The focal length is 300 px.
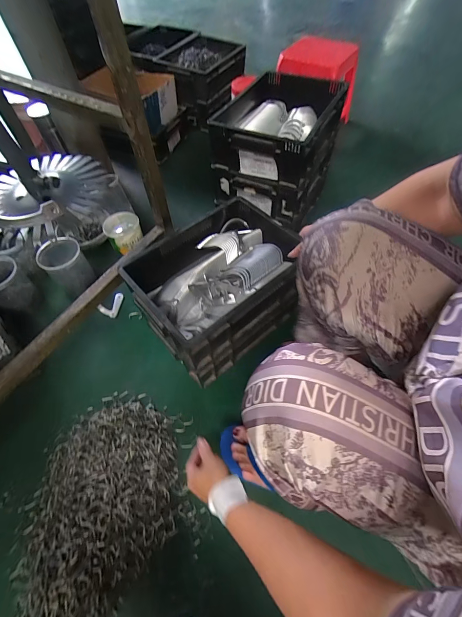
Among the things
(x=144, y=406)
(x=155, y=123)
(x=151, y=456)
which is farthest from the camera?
(x=155, y=123)

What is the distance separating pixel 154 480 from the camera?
548mm

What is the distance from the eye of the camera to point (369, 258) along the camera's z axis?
29.4 cm

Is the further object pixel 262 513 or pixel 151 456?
pixel 151 456

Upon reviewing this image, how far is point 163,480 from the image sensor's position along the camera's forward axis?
1.860ft

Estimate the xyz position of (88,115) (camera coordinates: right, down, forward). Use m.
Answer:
(-0.275, -0.373, 0.576)

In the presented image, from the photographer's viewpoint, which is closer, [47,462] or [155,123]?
[47,462]

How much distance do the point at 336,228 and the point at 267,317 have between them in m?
0.363

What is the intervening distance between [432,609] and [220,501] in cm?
26.0

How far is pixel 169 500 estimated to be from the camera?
21.94 inches

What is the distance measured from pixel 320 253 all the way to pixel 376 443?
0.183 m

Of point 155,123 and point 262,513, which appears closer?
point 262,513

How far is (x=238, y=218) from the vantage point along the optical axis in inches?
27.16

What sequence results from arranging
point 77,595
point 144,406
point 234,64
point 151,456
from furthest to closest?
point 234,64
point 144,406
point 151,456
point 77,595

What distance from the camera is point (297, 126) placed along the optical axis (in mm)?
781

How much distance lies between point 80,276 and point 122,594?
67.2 centimetres

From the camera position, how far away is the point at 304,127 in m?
0.782

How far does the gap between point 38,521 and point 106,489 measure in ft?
0.513

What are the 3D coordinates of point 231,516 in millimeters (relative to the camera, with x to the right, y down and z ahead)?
(1, 248, 357)

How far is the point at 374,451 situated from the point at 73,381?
0.659 meters

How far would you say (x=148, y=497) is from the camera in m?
0.532

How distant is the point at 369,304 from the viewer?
0.317 metres

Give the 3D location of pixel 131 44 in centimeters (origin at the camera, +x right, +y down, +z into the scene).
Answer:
(-39.3, -103.9, 117.6)
